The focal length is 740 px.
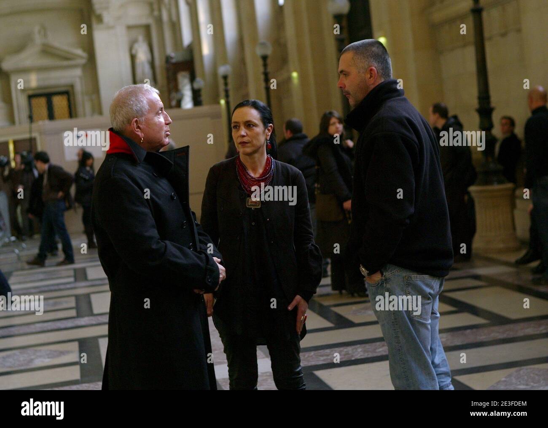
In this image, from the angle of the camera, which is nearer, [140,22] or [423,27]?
[423,27]

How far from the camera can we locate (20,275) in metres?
13.1

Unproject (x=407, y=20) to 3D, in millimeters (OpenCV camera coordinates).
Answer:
(2544, -3697, 14023)

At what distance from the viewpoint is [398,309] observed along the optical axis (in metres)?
3.36

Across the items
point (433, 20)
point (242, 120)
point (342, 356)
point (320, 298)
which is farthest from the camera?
point (433, 20)

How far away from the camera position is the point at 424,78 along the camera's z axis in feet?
45.5

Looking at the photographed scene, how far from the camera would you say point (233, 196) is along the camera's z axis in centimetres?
383

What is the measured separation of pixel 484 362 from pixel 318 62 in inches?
576

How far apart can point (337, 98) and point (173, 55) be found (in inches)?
760

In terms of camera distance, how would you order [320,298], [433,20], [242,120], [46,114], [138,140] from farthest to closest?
[46,114], [433,20], [320,298], [242,120], [138,140]

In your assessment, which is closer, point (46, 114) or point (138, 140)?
point (138, 140)

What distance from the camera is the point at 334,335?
6.65m

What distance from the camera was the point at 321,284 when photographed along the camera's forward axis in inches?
368

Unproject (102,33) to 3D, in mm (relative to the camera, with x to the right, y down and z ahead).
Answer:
(-10046, -10577, 43125)

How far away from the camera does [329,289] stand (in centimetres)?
895

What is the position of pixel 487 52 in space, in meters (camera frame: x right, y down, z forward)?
(3.64, -2.74, 12.52)

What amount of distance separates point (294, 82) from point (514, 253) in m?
11.3

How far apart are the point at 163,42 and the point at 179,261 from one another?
4321 centimetres

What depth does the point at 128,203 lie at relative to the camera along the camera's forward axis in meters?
2.99

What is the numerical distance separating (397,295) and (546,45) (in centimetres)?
783

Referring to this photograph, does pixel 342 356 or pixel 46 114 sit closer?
pixel 342 356

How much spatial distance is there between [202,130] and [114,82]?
32.8 m

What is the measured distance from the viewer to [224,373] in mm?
5680
